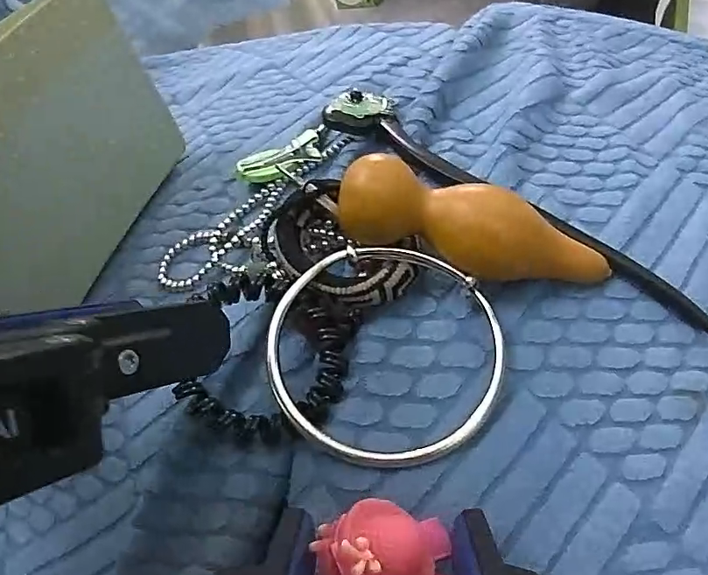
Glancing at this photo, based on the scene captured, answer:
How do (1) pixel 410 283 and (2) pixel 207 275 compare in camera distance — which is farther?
(2) pixel 207 275

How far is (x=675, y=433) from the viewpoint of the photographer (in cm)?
12.7

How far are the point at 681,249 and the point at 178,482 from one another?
0.609 ft

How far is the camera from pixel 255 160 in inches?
8.78

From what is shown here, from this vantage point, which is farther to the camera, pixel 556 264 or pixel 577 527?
pixel 556 264

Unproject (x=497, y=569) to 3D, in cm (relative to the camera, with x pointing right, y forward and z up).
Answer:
(2.7, 8.8, -5.2)

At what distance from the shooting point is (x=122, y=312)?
109 mm

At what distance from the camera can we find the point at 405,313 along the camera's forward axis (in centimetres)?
16.7

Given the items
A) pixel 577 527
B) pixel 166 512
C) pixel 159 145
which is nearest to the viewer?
pixel 577 527

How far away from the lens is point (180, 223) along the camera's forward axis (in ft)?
0.745

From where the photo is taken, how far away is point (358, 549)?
0.104 m

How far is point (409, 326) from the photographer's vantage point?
0.164 meters

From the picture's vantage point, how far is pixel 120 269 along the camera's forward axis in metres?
0.220

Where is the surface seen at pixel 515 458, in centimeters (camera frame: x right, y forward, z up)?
(4.3, 13.3, -4.4)

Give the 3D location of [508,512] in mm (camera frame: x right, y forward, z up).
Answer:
(39, 124, -56)

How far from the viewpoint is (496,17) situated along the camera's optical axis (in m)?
0.284

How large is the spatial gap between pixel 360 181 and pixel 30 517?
0.159 meters

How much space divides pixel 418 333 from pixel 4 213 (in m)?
0.154

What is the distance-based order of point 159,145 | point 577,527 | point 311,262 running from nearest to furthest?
point 577,527
point 311,262
point 159,145

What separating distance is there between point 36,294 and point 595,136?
0.776 ft

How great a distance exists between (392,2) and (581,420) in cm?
148.0

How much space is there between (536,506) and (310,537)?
5.9 centimetres

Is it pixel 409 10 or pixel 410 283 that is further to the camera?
pixel 409 10
